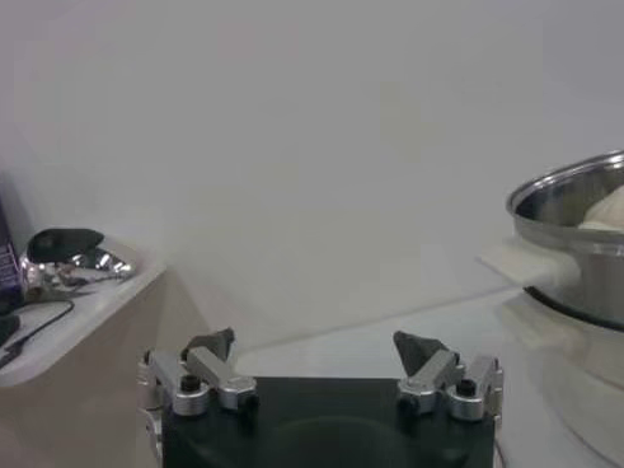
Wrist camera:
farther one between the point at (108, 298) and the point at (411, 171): the point at (411, 171)
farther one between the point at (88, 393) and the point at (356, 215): the point at (88, 393)
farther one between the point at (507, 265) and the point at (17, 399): the point at (17, 399)
